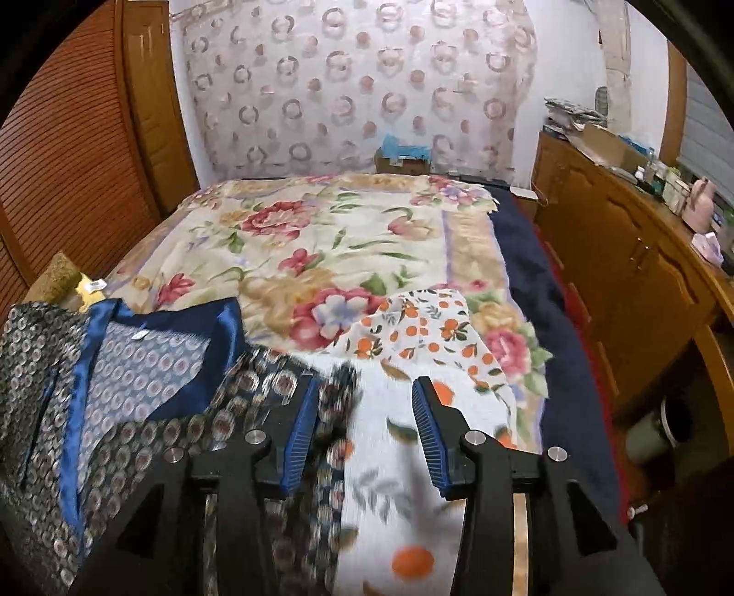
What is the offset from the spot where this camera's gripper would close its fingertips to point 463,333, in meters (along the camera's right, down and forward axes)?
(0.174, -0.001, 0.361)

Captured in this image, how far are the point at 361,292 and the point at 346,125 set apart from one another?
1387 millimetres

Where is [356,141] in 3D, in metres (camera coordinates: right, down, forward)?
(-0.053, -1.035, 1.510)

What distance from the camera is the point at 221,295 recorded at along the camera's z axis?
60.4 centimetres

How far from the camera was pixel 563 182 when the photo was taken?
1.12 meters

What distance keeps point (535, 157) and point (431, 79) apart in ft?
2.59

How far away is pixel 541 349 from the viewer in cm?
47.6

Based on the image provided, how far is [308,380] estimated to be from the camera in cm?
10.9

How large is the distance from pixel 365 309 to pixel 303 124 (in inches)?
59.69

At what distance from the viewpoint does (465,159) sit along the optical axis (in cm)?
145.4

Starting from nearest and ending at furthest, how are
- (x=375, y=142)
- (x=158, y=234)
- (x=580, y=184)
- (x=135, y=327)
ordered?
1. (x=135, y=327)
2. (x=158, y=234)
3. (x=580, y=184)
4. (x=375, y=142)

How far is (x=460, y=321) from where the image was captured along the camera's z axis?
1.672ft

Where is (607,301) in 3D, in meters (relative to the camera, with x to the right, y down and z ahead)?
(0.978, -0.048, 0.848)

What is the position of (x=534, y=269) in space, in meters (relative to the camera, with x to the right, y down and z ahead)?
(0.430, -0.112, 0.633)

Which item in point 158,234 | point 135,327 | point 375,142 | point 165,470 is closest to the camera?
point 165,470

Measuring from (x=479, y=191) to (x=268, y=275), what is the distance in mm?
821

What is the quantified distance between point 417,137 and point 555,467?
1.76 m

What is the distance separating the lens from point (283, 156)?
1614 mm

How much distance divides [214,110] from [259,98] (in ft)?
1.20

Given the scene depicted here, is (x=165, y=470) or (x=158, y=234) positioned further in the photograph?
(x=158, y=234)

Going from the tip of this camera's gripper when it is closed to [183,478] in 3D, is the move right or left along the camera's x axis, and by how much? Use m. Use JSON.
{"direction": "left", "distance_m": 0.049}

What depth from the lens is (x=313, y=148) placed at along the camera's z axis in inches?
61.46

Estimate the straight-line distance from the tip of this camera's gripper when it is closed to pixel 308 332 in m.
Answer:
0.39

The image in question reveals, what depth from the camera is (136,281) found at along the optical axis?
0.62m

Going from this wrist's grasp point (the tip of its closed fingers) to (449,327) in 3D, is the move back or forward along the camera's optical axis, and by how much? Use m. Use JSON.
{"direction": "forward", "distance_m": 0.373}

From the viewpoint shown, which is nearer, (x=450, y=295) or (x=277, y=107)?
(x=450, y=295)

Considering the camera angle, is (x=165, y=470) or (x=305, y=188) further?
(x=305, y=188)
